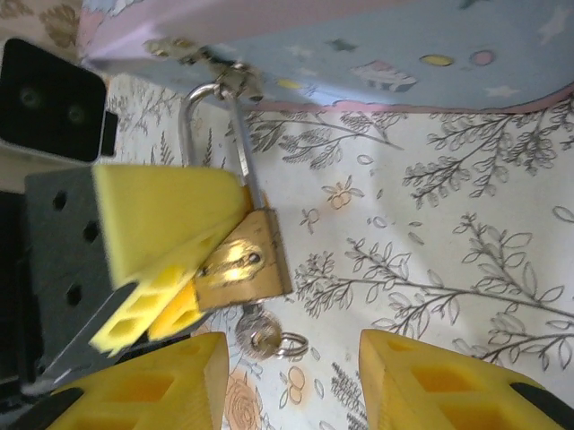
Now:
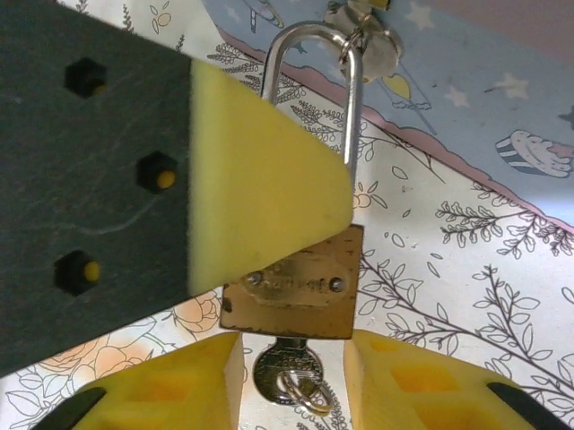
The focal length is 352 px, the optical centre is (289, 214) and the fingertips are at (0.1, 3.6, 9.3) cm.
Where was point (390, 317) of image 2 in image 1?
[392, 297]
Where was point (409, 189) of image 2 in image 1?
[376, 170]
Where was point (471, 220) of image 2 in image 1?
[436, 175]
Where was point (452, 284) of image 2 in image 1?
[437, 246]
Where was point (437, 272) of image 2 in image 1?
[420, 239]
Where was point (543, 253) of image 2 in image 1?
[520, 177]
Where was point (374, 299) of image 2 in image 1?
[375, 285]
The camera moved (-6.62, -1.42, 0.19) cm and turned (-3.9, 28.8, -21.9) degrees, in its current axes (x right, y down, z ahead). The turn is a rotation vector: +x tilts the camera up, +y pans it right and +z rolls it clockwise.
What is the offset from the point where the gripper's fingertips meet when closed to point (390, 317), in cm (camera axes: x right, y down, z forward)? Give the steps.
Match in image 1: (392, 297)
Lens distortion: small
Corrected for the turn = (392, 297) rotated by (3.9, -28.8, 21.9) degrees = (181, 270)
Shift in x = 181 - 390 = -209 px
Pixels from centre = 181 - 289 = -108 px
Depth = (focal length · move right - pixels from centre · move ahead) / shift = (352 · (-6.62) - (-108) · 0.19) / (-209) = (-2330.24 - (-20.52)) / (-209) = -2309.72 / (-209) = 11.1 cm
Right of the camera = (x - centre x) · depth / focal length = (390 - 289) · 11.1 / 352 = 3.2 cm
Down from the camera = (y - centre y) · depth / focal length = (317 - 214) · 11.1 / 352 = 3.2 cm
Offset = (right, down, depth) - fingertips = (3.2, 3.2, 11.1) - (0.1, 3.6, 9.3) = (3.1, -0.4, 1.8) cm
Is that point where the fingertips would close? no
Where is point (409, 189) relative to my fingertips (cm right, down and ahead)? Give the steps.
Match in image 1: (376, 170)
Lens distortion: small
Corrected for the turn = (376, 170) rotated by (3.9, -28.8, 21.9) degrees = (215, 148)
Shift in x = 215 - 409 = -194 px
Pixels from centre = 215 - 289 = -74 px
Depth = (focal length · move right - pixels from centre · move ahead) / shift = (352 · (-6.62) - (-74) · 0.19) / (-194) = (-2330.24 - (-14.06)) / (-194) = -2316.18 / (-194) = 11.9 cm
Right of the camera = (x - centre x) · depth / focal length = (409 - 289) · 11.9 / 352 = 4.1 cm
Down from the camera = (y - centre y) · depth / focal length = (189 - 214) · 11.9 / 352 = -0.8 cm
Offset = (right, down, depth) - fingertips = (4.1, -0.8, 11.9) - (0.1, 3.6, 9.3) = (4.0, -4.4, 2.6) cm
Is that point where the fingertips would close? no
